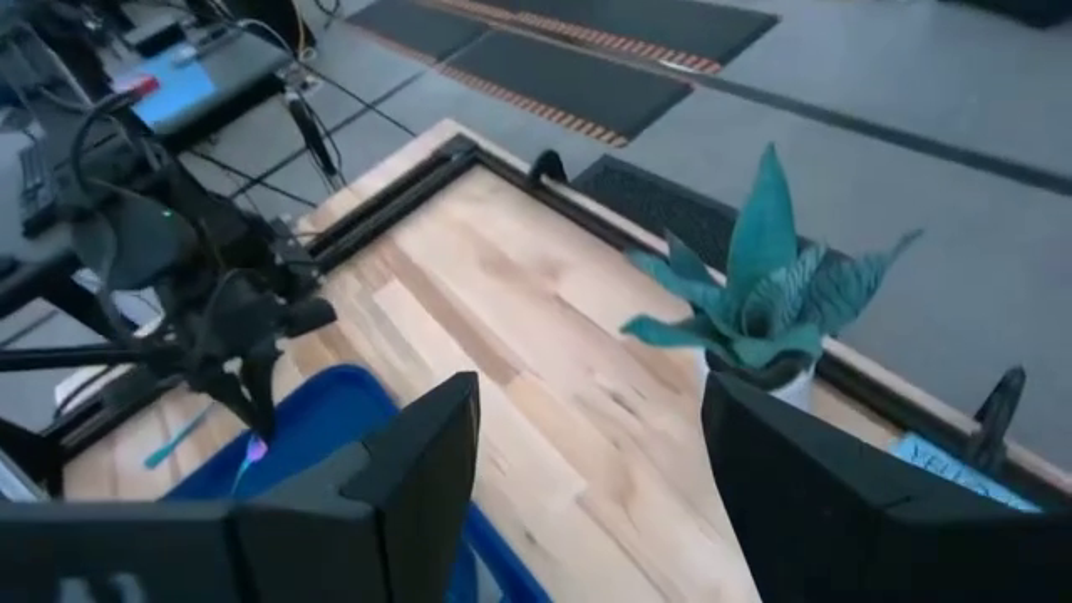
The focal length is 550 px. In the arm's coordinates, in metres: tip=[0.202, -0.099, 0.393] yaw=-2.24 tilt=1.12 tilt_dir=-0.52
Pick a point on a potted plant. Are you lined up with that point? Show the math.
Potted plant: pixel (791, 298)
Where the gripper would land if lowered vertically: below the picture
Error right in the picture ≈ 0.105 m
Error up in the picture ≈ 0.212 m
Picture right, in the arm's axes = (cos(yaw), sin(yaw)) = (cos(-2.24), sin(-2.24)) = (-0.620, -0.784)
Picture up, in the arm's axes = (-sin(yaw), cos(yaw)) = (0.784, -0.620)
Move = error right × picture right + error up × picture up = 0.105 × (-0.620, -0.784) + 0.212 × (0.784, -0.620) = (0.101, -0.214) m
Goal = tip + move = (0.202, -0.099) + (0.101, -0.214) = (0.303, -0.313) m
Length of the move = √(0.101² + (-0.214)²) = 0.237 m
Lined up (within 0.02 m)? 0.237 ≥ 0.02, so no
